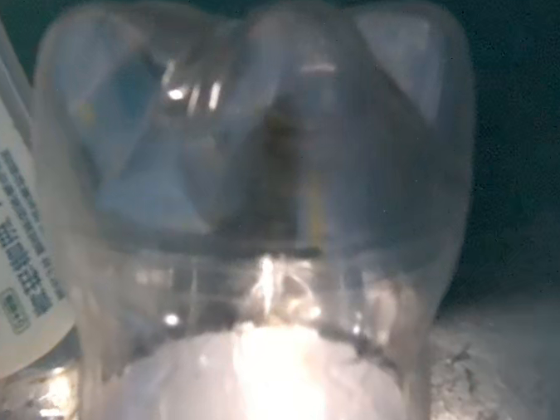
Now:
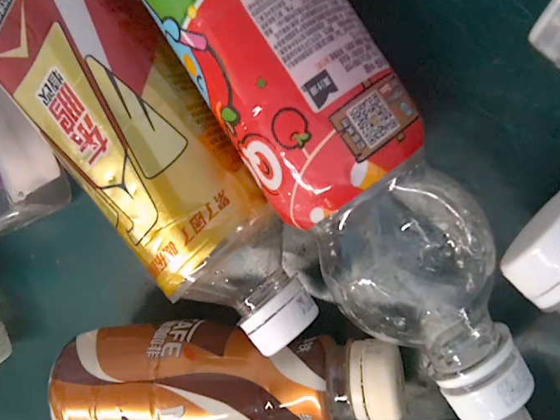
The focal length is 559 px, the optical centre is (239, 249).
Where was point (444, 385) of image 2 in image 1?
out of view
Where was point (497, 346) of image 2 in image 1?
out of view
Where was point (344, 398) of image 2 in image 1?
out of view
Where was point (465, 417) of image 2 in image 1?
out of view
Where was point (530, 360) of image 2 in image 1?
out of view
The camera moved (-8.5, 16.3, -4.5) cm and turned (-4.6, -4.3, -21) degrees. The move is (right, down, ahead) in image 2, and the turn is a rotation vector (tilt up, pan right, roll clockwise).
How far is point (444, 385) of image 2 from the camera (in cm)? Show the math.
Same point in image 1: out of view, so can't triangulate
Depth ≈ 20.1 cm
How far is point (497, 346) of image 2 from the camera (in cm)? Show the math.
Same point in image 1: out of view, so can't triangulate
Depth ≈ 19.4 cm
